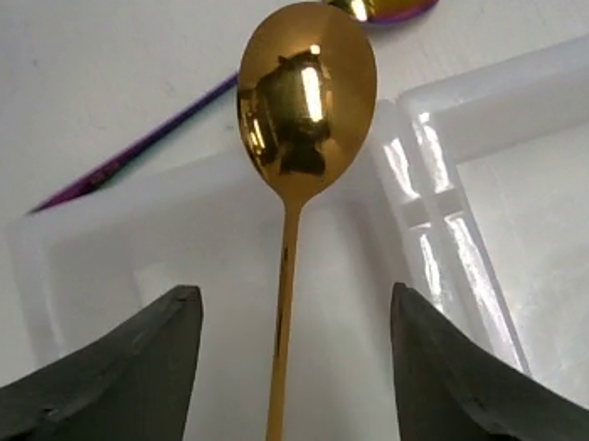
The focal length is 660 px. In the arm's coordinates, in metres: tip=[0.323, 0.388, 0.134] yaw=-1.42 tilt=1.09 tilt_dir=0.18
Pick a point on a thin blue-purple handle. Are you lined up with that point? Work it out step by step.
Thin blue-purple handle: at (165, 128)
Going straight down, the gripper lands at: (319, 328)
Gap right in the picture ≈ -0.065 m
Gap up in the picture ≈ 0.082 m
Picture right, in the arm's axes = (cos(yaw), sin(yaw)) = (cos(-1.42), sin(-1.42)) = (0.150, -0.989)
Picture up, in the arm's axes = (-sin(yaw), cos(yaw)) = (0.989, 0.150)
Move = gap right * picture right + gap up * picture up = -0.065 * (0.150, -0.989) + 0.082 * (0.989, 0.150) = (0.071, 0.077) m
Target = tip + move = (0.323, 0.388) + (0.071, 0.077) = (0.394, 0.465) m
Distance to move = sqrt(0.071^2 + 0.077^2) = 0.105 m
Lined up (within 0.02 m)? 0.105 >= 0.02, so no
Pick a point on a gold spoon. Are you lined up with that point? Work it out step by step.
Gold spoon: at (308, 73)
Going straight down, the gripper lands at: (319, 328)
Gap right in the picture ≈ 0.001 m
Gap up in the picture ≈ 0.065 m
Picture right, in the arm's axes = (cos(yaw), sin(yaw)) = (cos(-1.42), sin(-1.42)) = (0.150, -0.989)
Picture up, in the arm's axes = (-sin(yaw), cos(yaw)) = (0.989, 0.150)
Move = gap right * picture right + gap up * picture up = 0.001 * (0.150, -0.989) + 0.065 * (0.989, 0.150) = (0.064, 0.009) m
Target = tip + move = (0.323, 0.388) + (0.064, 0.009) = (0.387, 0.397) m
Distance to move = sqrt(0.064^2 + 0.009^2) = 0.065 m
Lined up (within 0.02 m)? 0.065 >= 0.02, so no
